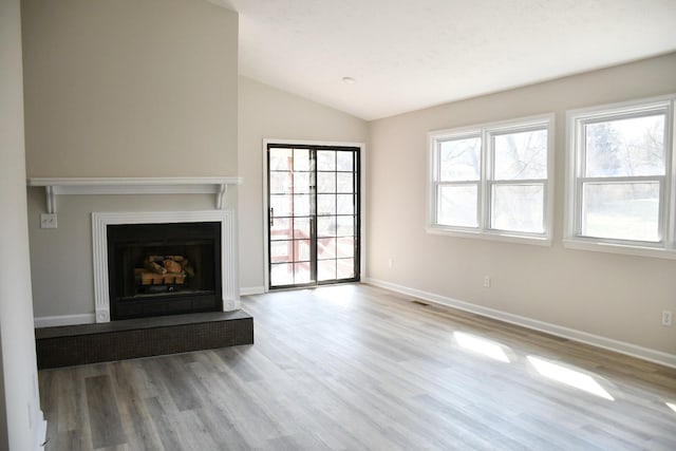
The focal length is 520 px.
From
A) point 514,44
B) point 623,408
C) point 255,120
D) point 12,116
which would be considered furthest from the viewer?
point 255,120

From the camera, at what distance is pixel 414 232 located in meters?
6.73

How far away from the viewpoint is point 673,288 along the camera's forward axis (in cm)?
404

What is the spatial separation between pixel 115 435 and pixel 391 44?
382cm

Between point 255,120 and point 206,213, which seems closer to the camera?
point 206,213

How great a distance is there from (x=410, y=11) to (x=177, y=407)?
3.34m

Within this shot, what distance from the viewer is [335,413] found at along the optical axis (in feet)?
10.7

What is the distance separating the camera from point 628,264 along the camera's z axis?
4.32 m

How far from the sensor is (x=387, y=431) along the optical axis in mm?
3006

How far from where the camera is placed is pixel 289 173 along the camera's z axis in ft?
23.1

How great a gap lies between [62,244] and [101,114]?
45.3 inches

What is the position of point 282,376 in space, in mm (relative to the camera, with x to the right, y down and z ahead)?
(-416, 1134, 3908)

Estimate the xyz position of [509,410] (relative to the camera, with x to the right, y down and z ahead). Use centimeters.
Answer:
(108, 116, 328)

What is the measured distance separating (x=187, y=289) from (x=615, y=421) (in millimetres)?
3663

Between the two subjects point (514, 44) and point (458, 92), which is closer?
point (514, 44)

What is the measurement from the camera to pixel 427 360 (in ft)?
13.8

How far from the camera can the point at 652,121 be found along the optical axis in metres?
4.21

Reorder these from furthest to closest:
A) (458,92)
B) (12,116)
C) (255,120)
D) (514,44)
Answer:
(255,120)
(458,92)
(514,44)
(12,116)

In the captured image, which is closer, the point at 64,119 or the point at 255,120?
the point at 64,119

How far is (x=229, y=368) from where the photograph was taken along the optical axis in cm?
410

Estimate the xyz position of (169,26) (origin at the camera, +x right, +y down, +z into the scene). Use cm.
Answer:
(-149, -176, 461)

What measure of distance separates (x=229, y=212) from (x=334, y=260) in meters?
2.79

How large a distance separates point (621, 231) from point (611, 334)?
88 cm
